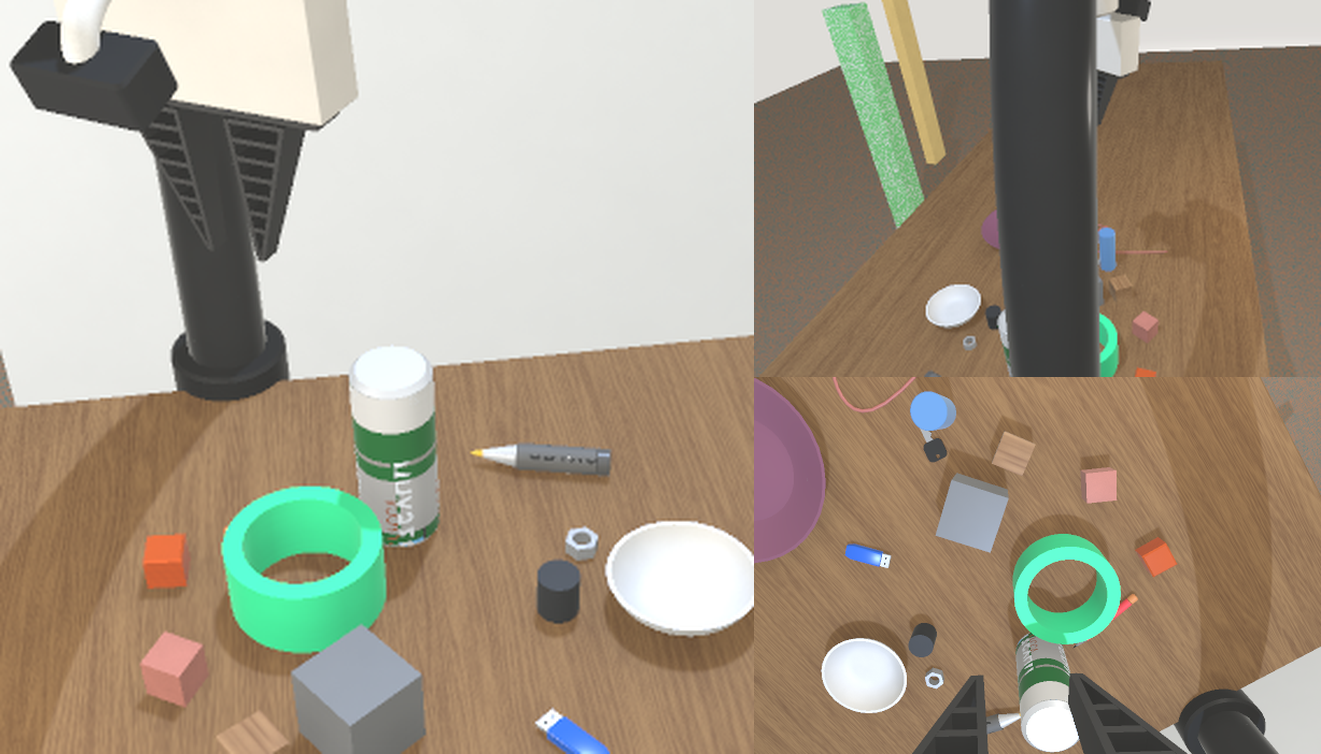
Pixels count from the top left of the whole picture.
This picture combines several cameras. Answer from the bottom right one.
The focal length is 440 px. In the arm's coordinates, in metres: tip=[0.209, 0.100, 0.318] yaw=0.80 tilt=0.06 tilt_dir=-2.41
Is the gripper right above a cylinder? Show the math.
Cylinder: at (932, 412)
Where the gripper would land: (1006, 496)
Error right in the picture ≈ -0.059 m
Error up in the picture ≈ 0.079 m
Picture right, in the arm's axes = (cos(yaw), sin(yaw)) = (cos(0.80), sin(0.80)) = (0.697, 0.717)
Picture up, in the arm's axes = (-sin(yaw), cos(yaw)) = (-0.717, 0.697)
Move = error right × picture right + error up × picture up = -0.059 × (0.697, 0.717) + 0.079 × (-0.717, 0.697) = (-0.098, 0.013) m
Goal = tip + move = (0.209, 0.100) + (-0.098, 0.013) = (0.111, 0.113) m
Length of the move = √((-0.098)² + 0.013²) = 0.099 m
Lined up (within 0.02 m)? 0.099 ≥ 0.02, so no
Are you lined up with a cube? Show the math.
Cube: at (972, 513)
Where the gripper would land: (1006, 496)
Error right in the picture ≈ -0.030 m
Error up in the picture ≈ -0.005 m
Picture right, in the arm's axes = (cos(yaw), sin(yaw)) = (cos(0.80), sin(0.80)) = (0.697, 0.717)
Picture up, in the arm's axes = (-sin(yaw), cos(yaw)) = (-0.717, 0.697)
Move = error right × picture right + error up × picture up = -0.030 × (0.697, 0.717) + (-0.005) × (-0.717, 0.697) = (-0.017, -0.025) m
Goal = tip + move = (0.209, 0.100) + (-0.017, -0.025) = (0.192, 0.075) m
Length of the move = √((-0.017)² + (-0.025)²) = 0.030 m
Lined up (within 0.02 m)? 0.030 ≥ 0.02, so no
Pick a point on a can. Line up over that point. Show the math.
Can: at (1044, 695)
Where the gripper would land: (1006, 496)
Error right in the picture ≈ 0.033 m
Error up in the picture ≈ -0.147 m
Picture right, in the arm's axes = (cos(yaw), sin(yaw)) = (cos(0.80), sin(0.80)) = (0.697, 0.717)
Picture up, in the arm's axes = (-sin(yaw), cos(yaw)) = (-0.717, 0.697)
Move = error right × picture right + error up × picture up = 0.033 × (0.697, 0.717) + (-0.147) × (-0.717, 0.697) = (0.128, -0.079) m
Goal = tip + move = (0.209, 0.100) + (0.128, -0.079) = (0.337, 0.021) m
Length of the move = √(0.128² + (-0.079)²) = 0.150 m
Lined up before the move (within 0.02 m)? 0.150 ≥ 0.02, so no
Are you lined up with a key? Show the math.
Key: at (933, 447)
Where the gripper would land: (1006, 496)
Error right in the picture ≈ -0.071 m
Error up in the picture ≈ 0.048 m
Picture right, in the arm's axes = (cos(yaw), sin(yaw)) = (cos(0.80), sin(0.80)) = (0.697, 0.717)
Picture up, in the arm's axes = (-sin(yaw), cos(yaw)) = (-0.717, 0.697)
Move = error right × picture right + error up × picture up = -0.071 × (0.697, 0.717) + 0.048 × (-0.717, 0.697) = (-0.084, -0.017) m
Goal = tip + move = (0.209, 0.100) + (-0.084, -0.017) = (0.125, 0.083) m
Length of the move = √((-0.084)² + (-0.017)²) = 0.086 m
Lined up (within 0.02 m)? 0.086 ≥ 0.02, so no
